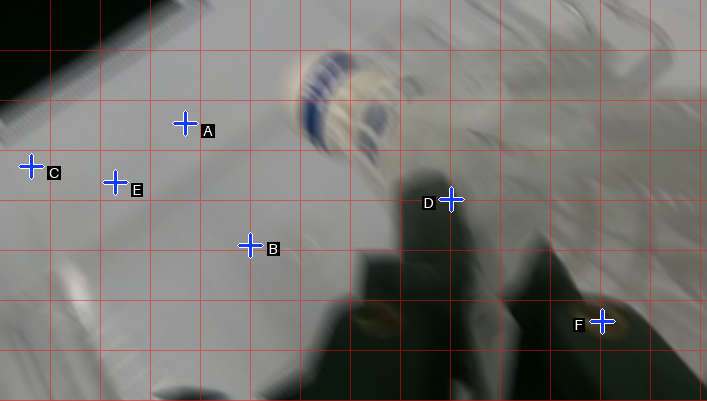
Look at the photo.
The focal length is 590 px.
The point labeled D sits 10cm from the camera.
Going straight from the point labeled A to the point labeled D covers 25cm.
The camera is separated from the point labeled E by 32cm.
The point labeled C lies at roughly 34cm from the camera.
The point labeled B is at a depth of 27cm.
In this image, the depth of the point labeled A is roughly 33cm.
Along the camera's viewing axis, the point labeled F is 7cm out.
